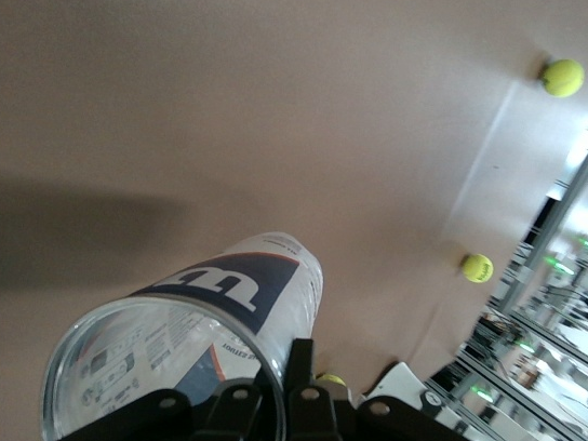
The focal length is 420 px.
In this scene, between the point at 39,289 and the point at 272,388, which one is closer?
the point at 272,388

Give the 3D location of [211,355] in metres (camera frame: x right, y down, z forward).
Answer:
(-0.043, 0.070, 0.220)

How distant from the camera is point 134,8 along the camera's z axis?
0.816ft

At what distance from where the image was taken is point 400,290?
811 mm

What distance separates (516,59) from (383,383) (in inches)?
30.03

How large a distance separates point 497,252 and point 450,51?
3.127 feet

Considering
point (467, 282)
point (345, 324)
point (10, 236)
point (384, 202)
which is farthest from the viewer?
point (467, 282)

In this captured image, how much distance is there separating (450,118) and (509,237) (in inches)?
33.70

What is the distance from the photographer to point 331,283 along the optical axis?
591 mm

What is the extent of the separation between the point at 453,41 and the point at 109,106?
426 millimetres

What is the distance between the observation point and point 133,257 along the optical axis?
33.5 centimetres

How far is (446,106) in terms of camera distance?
1.901ft

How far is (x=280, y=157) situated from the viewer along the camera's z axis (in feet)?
1.295

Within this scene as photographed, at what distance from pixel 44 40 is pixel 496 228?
3.776 ft

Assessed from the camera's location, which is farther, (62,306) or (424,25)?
(424,25)

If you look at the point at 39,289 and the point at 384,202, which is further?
the point at 384,202

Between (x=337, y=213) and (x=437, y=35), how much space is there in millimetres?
240

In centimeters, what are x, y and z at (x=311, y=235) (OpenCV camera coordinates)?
(2.1, 1.7, 49.5)

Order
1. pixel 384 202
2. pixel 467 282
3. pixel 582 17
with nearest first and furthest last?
1. pixel 384 202
2. pixel 582 17
3. pixel 467 282

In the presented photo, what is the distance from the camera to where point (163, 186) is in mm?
322

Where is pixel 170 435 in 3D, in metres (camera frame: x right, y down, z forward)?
(-0.031, 0.054, 0.106)

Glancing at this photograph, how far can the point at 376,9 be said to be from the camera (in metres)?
0.388

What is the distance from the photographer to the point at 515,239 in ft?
4.567
